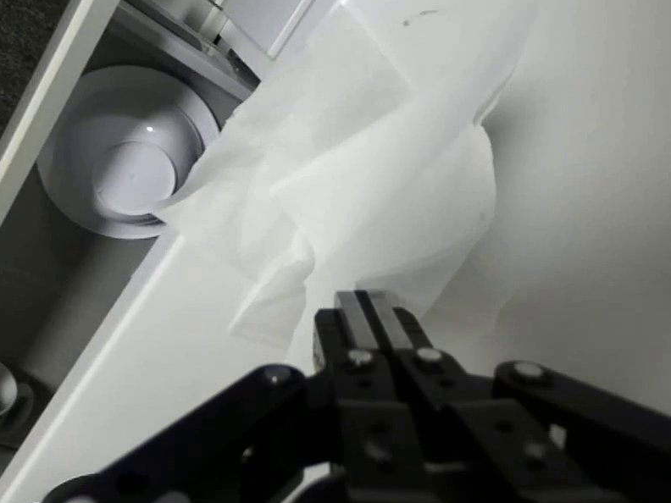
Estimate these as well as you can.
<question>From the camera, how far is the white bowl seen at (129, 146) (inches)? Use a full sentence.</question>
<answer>In camera coordinates, the white bowl seen at (129, 146) has a depth of 18.0 in.</answer>
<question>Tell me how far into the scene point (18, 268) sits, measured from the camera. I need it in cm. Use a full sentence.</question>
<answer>The estimated depth of point (18, 268) from the camera is 52.3 cm.</answer>
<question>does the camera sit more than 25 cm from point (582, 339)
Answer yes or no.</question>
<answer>yes</answer>
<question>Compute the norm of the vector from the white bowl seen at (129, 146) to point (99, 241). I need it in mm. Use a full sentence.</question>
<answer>The white bowl seen at (129, 146) and point (99, 241) are 125 mm apart.</answer>
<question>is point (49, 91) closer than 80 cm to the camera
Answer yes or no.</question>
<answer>yes</answer>
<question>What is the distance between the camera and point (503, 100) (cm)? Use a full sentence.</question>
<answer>In this image, the depth of point (503, 100) is roughly 37.7 cm.</answer>
